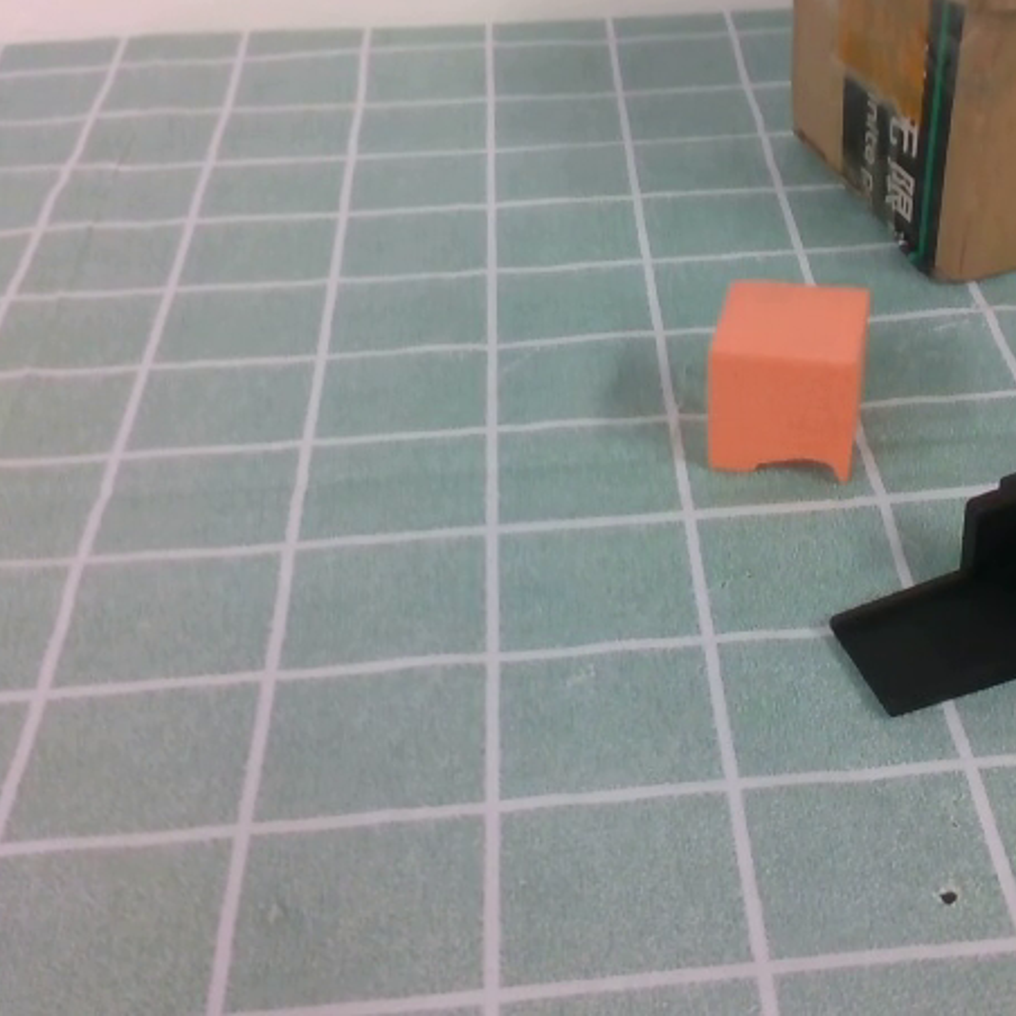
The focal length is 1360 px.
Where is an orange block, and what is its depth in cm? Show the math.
Position in the image: (785, 378)
Opposite edges: (779, 464), (793, 284)
Size in the image = √((793 − 779)² + (464 − 284)²) = 181 px
Actual size ≈ 4.5 cm
Distance = focal length × actual size / size in the image = 1360 × 4.5 / 181 = 33.8 cm
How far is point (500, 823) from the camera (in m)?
0.27
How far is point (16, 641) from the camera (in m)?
0.31
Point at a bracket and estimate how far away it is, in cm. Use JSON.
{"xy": [987, 603], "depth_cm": 30.5}
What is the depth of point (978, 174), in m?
0.38
